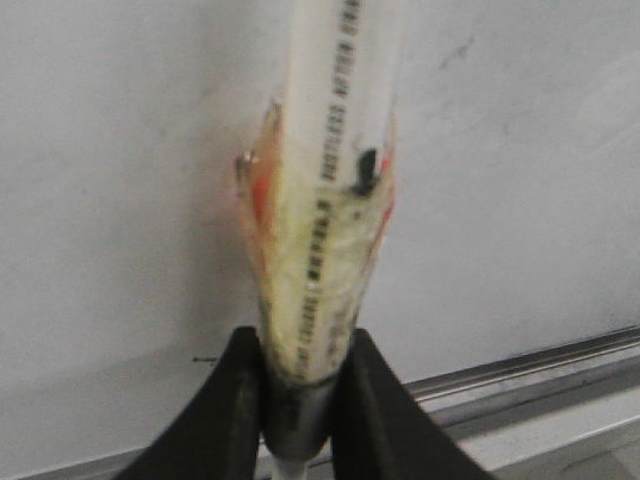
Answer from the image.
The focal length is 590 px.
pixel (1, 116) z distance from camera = 7.8 cm.
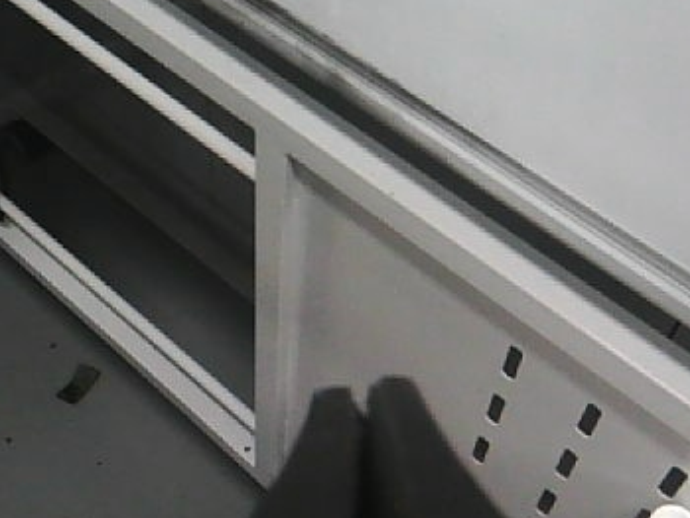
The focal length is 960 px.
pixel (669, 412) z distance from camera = 35.4 cm.
